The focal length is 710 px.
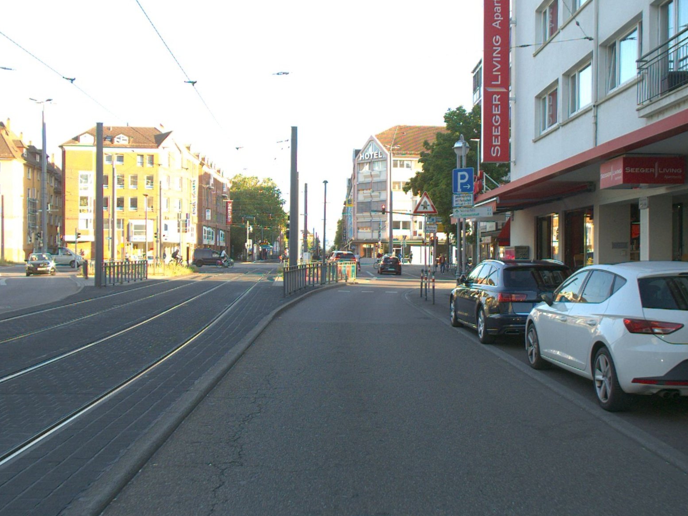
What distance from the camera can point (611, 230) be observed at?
18654 mm

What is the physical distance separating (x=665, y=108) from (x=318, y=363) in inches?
374

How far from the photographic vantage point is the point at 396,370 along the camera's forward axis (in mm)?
9676

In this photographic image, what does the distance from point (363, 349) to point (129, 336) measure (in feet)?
13.8

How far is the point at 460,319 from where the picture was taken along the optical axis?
1519 cm

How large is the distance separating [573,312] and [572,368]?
2.04ft

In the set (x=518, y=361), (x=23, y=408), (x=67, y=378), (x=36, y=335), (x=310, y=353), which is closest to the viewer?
(x=23, y=408)

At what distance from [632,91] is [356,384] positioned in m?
11.6

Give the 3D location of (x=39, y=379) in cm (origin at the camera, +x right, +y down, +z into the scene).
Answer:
(-359, 136, 843)

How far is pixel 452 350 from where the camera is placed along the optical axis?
1184 centimetres

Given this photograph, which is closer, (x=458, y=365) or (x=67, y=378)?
(x=67, y=378)

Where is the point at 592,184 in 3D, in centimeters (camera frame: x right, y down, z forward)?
(658, -186, 1887)

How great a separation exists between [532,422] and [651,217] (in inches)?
410

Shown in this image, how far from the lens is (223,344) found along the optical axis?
37.8 feet

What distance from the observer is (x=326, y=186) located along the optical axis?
3318cm

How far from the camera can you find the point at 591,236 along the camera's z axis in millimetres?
19807

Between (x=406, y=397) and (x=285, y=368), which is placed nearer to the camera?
(x=406, y=397)

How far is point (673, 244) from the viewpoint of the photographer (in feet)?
51.4

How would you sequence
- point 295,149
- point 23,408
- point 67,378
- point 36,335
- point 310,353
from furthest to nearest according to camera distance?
point 295,149 > point 36,335 > point 310,353 > point 67,378 > point 23,408

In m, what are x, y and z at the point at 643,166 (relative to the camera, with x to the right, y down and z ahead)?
(5.77, -1.69, 13.74)

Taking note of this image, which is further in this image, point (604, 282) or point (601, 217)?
point (601, 217)

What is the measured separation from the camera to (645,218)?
1597 cm

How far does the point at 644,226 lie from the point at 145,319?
11383 millimetres
